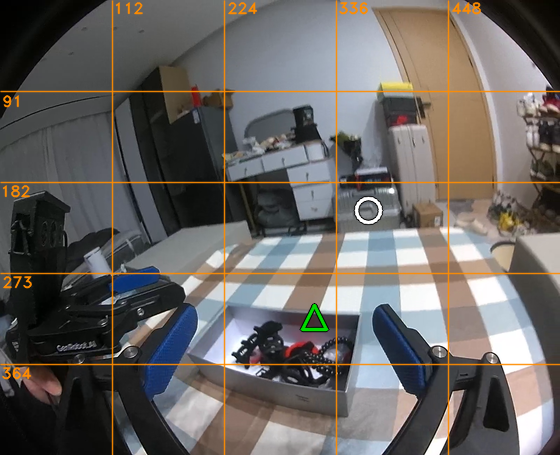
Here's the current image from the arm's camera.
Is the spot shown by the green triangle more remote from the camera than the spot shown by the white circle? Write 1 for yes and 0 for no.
0
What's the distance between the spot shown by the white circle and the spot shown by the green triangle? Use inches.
50.1
